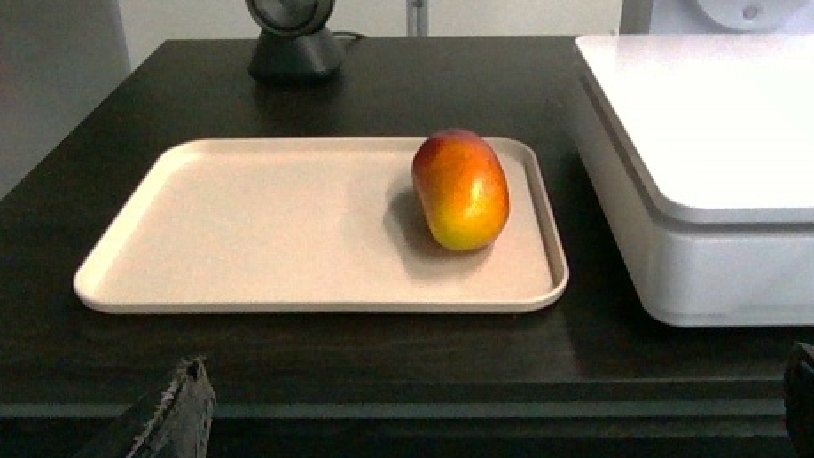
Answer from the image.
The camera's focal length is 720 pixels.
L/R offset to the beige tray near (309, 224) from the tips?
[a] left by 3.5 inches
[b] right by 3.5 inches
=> [a] left by 3.5 inches
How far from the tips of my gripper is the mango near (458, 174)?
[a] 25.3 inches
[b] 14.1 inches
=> [b] 14.1 inches
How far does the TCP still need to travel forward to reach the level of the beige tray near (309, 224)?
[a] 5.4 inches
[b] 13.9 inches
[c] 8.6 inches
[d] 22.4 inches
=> [b] 13.9 inches
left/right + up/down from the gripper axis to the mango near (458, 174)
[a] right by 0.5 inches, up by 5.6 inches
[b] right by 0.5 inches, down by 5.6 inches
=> [b] right by 0.5 inches, down by 5.6 inches
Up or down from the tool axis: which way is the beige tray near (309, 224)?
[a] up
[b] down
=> [b] down
